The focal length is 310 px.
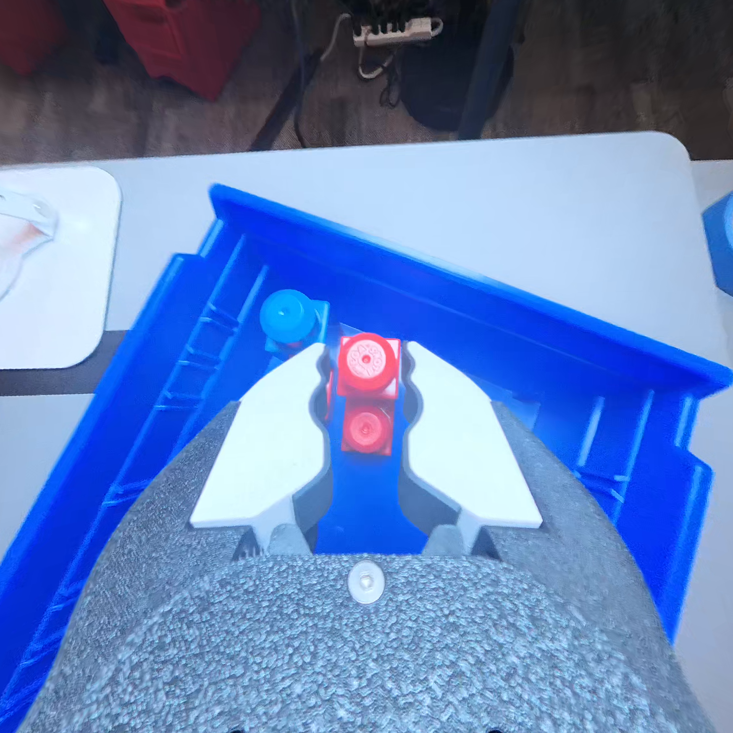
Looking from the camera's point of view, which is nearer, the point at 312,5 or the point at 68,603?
the point at 68,603

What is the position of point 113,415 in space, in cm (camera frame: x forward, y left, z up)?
(12.6, 10.3, -2.0)

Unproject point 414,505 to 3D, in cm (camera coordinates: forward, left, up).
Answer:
(7.3, -1.1, -3.3)

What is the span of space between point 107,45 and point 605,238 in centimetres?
193.2

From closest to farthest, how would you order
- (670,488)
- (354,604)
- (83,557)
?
(354,604) < (670,488) < (83,557)

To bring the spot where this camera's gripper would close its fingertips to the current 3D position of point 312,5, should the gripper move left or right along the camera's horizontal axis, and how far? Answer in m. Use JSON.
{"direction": "left", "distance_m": 0.208}

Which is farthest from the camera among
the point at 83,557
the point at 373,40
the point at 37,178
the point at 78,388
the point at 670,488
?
the point at 373,40

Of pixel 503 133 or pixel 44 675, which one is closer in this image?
pixel 44 675

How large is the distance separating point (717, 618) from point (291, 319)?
0.299 m

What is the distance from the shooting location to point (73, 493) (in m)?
0.122

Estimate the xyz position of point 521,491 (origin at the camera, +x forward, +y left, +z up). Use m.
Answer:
(0.068, -0.034, -0.028)

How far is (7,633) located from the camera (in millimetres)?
118

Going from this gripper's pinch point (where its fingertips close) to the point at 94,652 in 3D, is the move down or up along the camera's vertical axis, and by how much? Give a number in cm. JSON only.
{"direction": "down", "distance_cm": 5.0}

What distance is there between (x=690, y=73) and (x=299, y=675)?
184.2 cm

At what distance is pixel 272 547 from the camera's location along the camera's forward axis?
5.8 centimetres

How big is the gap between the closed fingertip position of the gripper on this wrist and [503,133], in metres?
1.303

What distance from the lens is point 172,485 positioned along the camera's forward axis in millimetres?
69

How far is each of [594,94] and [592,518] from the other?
1584 millimetres

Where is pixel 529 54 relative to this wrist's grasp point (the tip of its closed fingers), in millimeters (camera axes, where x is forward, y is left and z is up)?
(959, -585, 1111)

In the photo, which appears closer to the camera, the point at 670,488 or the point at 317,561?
the point at 317,561

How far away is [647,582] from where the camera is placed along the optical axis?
0.346 feet

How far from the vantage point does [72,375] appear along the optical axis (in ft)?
0.762

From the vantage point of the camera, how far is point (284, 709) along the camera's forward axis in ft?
0.124

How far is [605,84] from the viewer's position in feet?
3.513

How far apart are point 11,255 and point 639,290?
473mm

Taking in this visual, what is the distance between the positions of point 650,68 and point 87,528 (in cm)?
182.6

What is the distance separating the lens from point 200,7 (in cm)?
95.9
